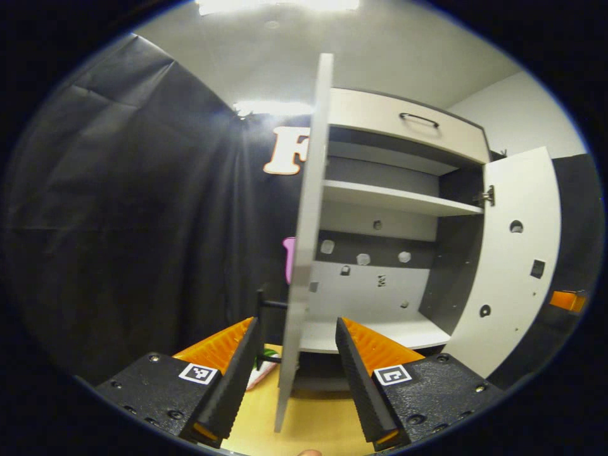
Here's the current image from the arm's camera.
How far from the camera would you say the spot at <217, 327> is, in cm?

84.4 cm, roughly.

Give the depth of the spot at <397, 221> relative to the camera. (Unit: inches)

I'd say 26.7 in.

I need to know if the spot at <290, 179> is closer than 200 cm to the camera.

Yes

